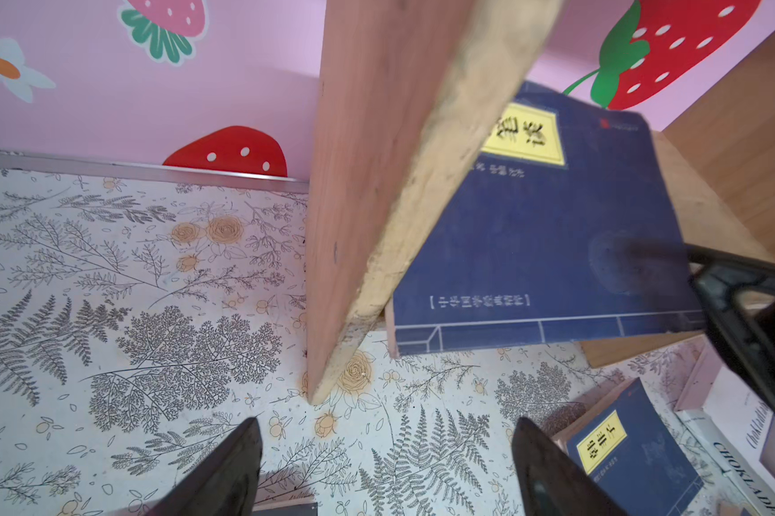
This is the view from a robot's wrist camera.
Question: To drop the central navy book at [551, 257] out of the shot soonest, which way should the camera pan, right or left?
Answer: left

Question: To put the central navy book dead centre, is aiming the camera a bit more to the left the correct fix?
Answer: no

